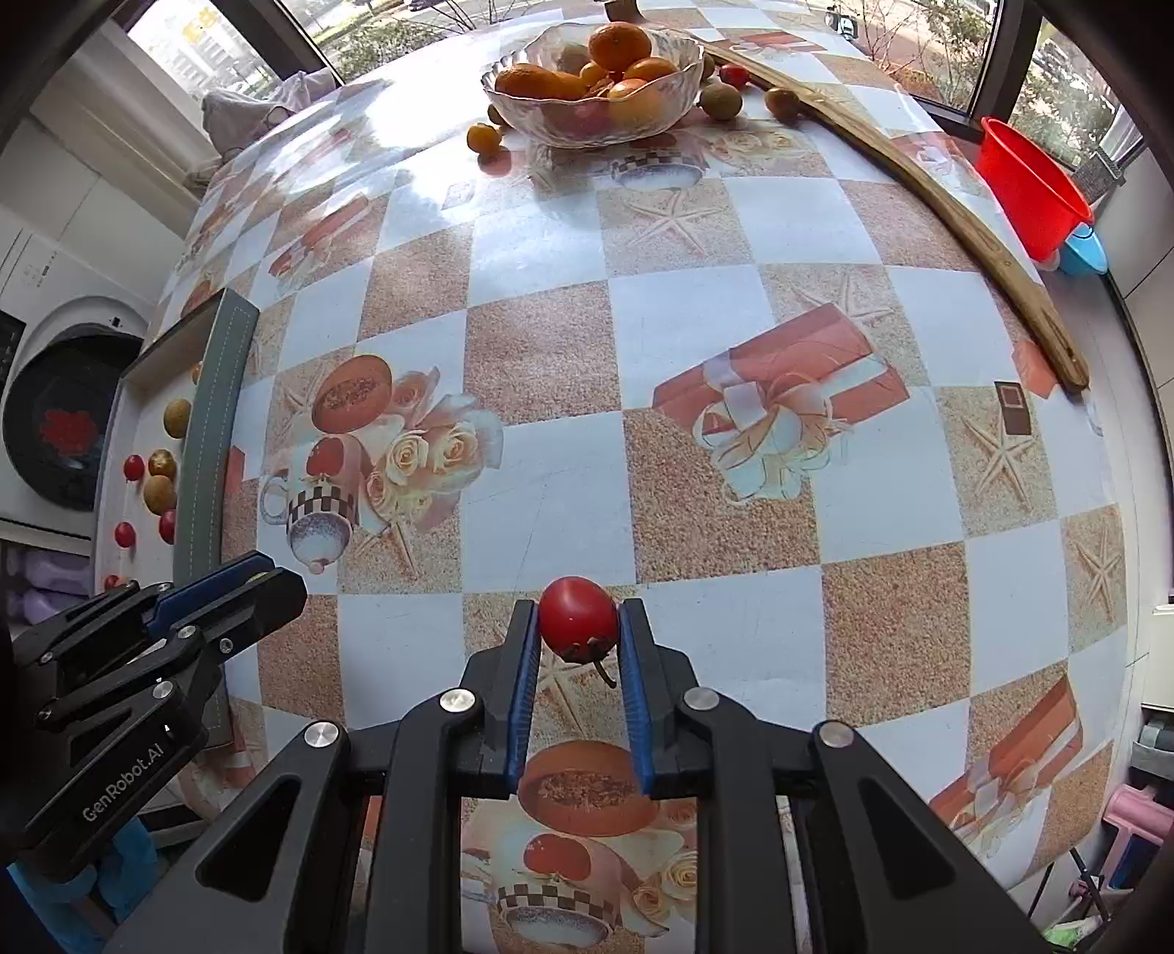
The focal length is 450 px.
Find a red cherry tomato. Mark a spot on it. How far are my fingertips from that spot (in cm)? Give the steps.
Where the fingertips would meet: at (579, 625), depth ≈ 12.9 cm
Red cherry tomato: at (578, 618), depth ≈ 11.1 cm
Forward = object depth - fingertip depth = 11.1 - 12.9 = -1.8 cm
Right of the fingertips ≈ 0.0 cm
Down from the fingertips ≈ -0.7 cm
Distance = sqrt(forward^2 + right^2 + down^2) = sqrt((-1.8)^2 + 0.0^2 + (-0.7)^2) = 1.9 cm
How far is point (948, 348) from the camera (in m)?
0.138
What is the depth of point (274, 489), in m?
0.201
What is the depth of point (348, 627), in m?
0.176
